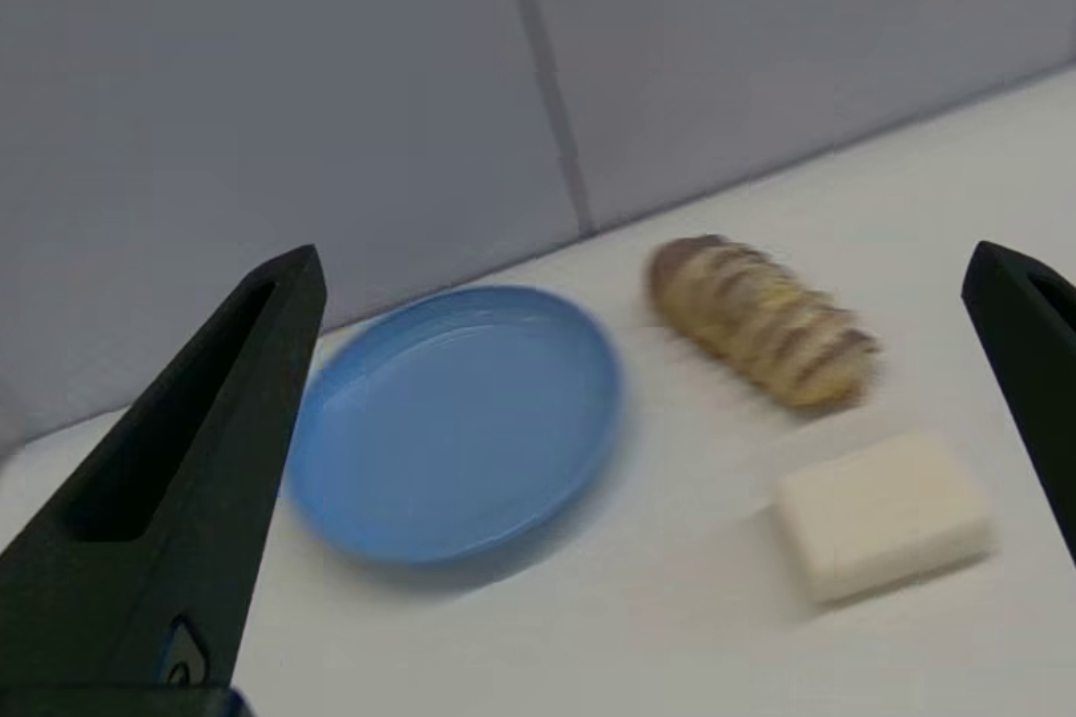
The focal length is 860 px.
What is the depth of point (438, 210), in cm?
58.1
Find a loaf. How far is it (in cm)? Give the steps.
Position in the image: (762, 322)
Edges: (658, 248), (866, 394)
Size in pixels = √((866 - 658)² + (394 - 248)²) = 254 px
Physical size ≈ 15.2 cm
Distance = focal length × physical size / size in pixels = 860 × 15.2 / 254 = 51.5 cm
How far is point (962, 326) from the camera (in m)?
0.491
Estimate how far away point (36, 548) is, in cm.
7.1
